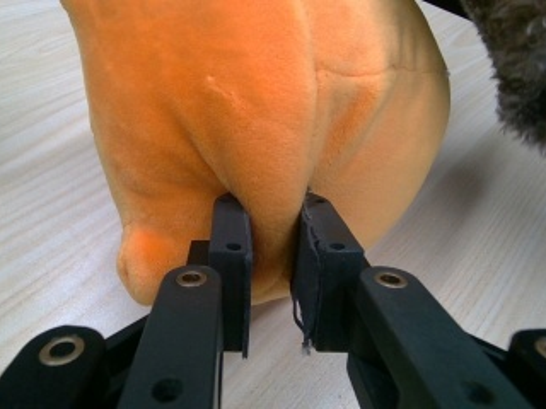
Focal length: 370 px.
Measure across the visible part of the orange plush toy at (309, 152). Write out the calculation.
True span ≈ 10.8 cm
Opposite edges: (99, 152), (435, 152)
Apparent span = 435 - 99 = 336 px
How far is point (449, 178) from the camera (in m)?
0.204
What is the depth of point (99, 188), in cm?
18.0
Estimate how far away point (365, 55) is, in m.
0.110
